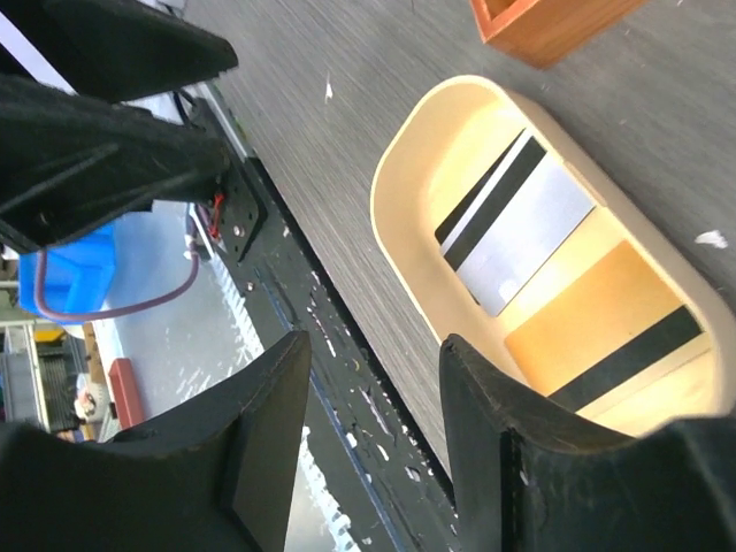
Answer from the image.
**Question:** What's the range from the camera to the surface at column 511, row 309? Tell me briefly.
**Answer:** 0.253 m, roughly.

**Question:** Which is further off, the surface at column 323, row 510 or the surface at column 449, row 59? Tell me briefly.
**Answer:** The surface at column 323, row 510, by depth.

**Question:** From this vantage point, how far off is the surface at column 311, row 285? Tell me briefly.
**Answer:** Estimated at 0.399 m.

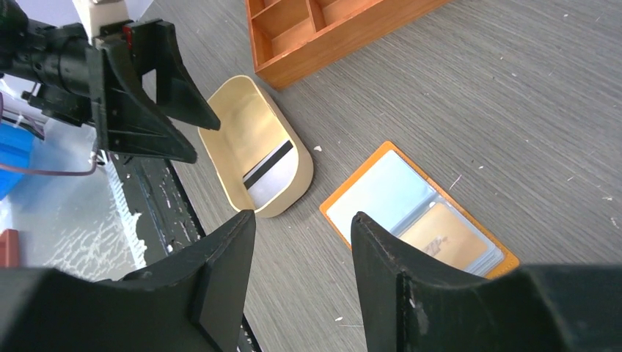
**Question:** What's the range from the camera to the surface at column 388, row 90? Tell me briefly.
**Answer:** 0.345 m, roughly.

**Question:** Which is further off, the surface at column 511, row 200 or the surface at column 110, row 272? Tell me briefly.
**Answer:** The surface at column 110, row 272, by depth.

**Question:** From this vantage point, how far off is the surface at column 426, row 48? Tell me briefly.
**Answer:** Estimated at 0.335 m.

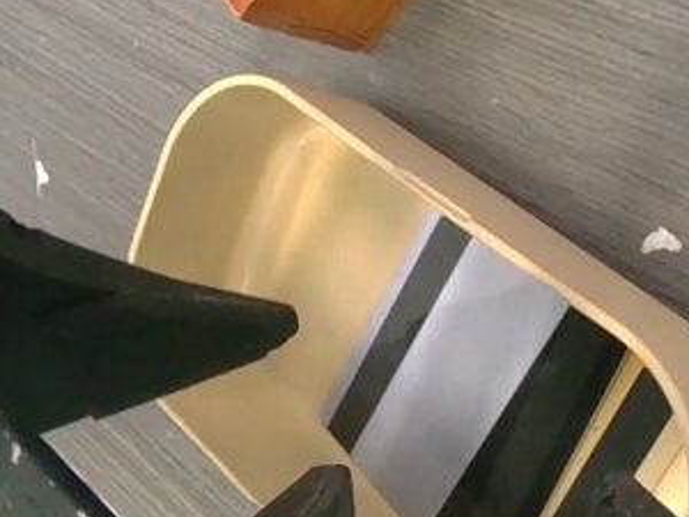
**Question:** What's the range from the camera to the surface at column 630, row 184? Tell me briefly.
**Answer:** 0.242 m, roughly.

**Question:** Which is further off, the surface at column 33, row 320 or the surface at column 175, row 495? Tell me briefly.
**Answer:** The surface at column 175, row 495, by depth.

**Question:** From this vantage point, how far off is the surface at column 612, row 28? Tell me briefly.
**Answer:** Estimated at 0.247 m.

